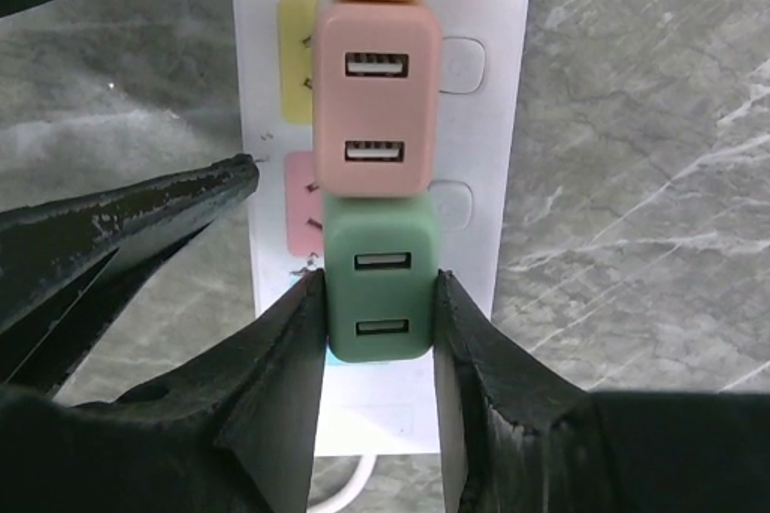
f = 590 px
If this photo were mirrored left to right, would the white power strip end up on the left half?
yes
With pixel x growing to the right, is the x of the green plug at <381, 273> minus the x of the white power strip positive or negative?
negative
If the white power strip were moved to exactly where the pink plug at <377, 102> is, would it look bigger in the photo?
yes
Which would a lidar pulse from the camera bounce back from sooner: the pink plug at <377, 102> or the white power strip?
the pink plug
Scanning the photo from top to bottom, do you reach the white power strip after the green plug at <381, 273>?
no
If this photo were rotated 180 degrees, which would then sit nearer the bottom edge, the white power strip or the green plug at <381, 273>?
the white power strip
